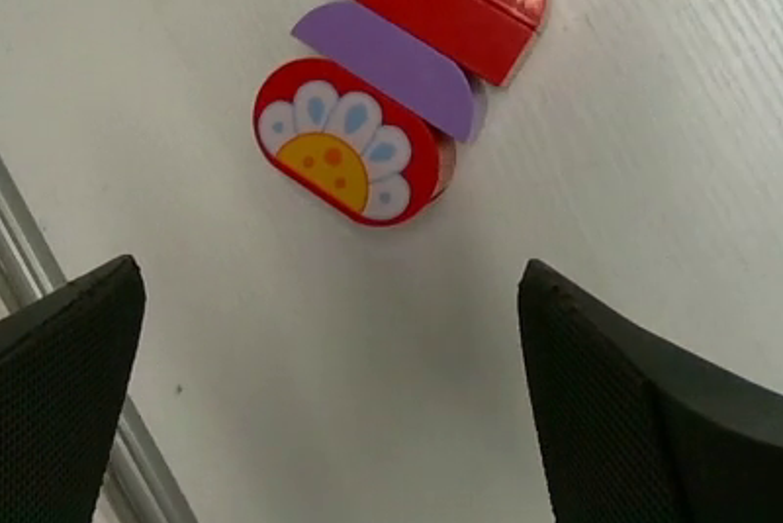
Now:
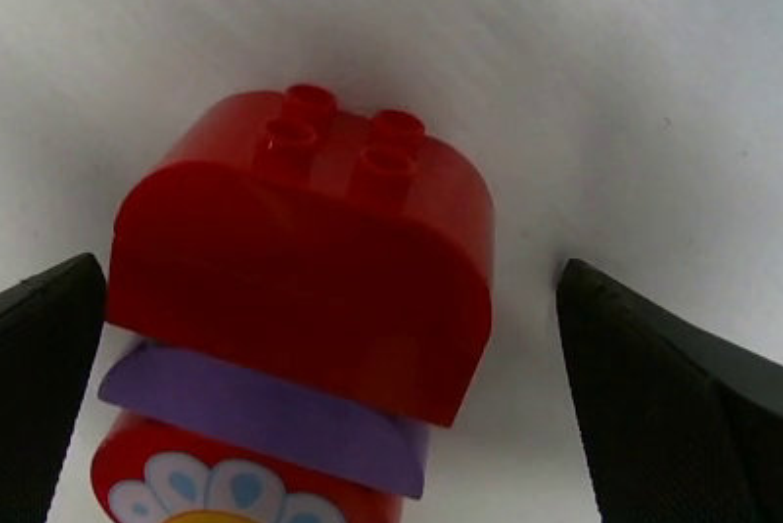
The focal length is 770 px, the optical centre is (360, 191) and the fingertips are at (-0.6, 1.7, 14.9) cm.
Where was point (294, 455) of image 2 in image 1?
[397, 93]
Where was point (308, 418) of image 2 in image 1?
[417, 67]
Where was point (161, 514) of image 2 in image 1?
[291, 132]
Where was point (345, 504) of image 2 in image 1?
[415, 140]
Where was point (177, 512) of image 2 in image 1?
[302, 132]
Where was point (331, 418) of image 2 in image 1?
[431, 69]
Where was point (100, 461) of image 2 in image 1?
[269, 83]
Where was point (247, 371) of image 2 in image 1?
[392, 26]
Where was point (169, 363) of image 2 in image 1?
[344, 14]
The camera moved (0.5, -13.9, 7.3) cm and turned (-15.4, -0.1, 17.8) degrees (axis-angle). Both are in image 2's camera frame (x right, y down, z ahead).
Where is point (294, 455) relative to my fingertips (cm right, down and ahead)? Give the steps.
Match in image 1: (397, 93)
Lens distortion: small
Without the rotation = (397, 93) rotated by (15.4, 0.1, -17.8) degrees = (333, -134)
Parallax in y = -134 − 455 = -589 px
Pixels from centre = -134 − 191 = -325 px
Depth = (focal length × move down − pixels from centre × move ahead) / parallax = (770 × (-13.9) − (-325) × 7.3) / (-589) = (-10703 − (-2372.5)) / (-589) = -8330.5 / (-589) = 14.1 cm
Right of the camera = (x − centre x) × depth / focal length = (294 − 360) × 14.1 / 770 = -1.2 cm
Down from the camera = (y − centre y) × depth / focal length = (455 − 191) × 14.1 / 770 = 4.8 cm
From the fingertips = (right, down, depth) − fingertips = (-1.2, 4.8, 14.1) − (-0.6, 1.7, 14.9) = (-0.6, 3.1, -0.8) cm
Is that point where the fingertips would close? maybe
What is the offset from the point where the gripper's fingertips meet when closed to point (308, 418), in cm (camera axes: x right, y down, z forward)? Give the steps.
Match in image 1: (417, 67)
Lens distortion: small
Without the rotation = (417, 67) rotated by (15.4, 0.1, -17.8) degrees = (345, -170)
Parallax in y = -170 − 418 = -588 px
Pixels from centre = -170 − 191 = -361 px
Depth = (focal length × move down − pixels from centre × move ahead) / parallax = (770 × (-13.9) − (-361) × 7.3) / (-588) = (-10703 − (-2635.3)) / (-588) = -8067.7 / (-588) = 13.7 cm
Right of the camera = (x − centre x) × depth / focal length = (308 − 360) × 13.7 / 770 = -0.9 cm
Down from the camera = (y − centre y) × depth / focal length = (418 − 191) × 13.7 / 770 = 4.0 cm
From the fingertips = (right, down, depth) − fingertips = (-0.9, 4.0, 13.7) − (-0.6, 1.7, 14.9) = (-0.3, 2.3, -1.2) cm
Is that point where the fingertips would close? maybe
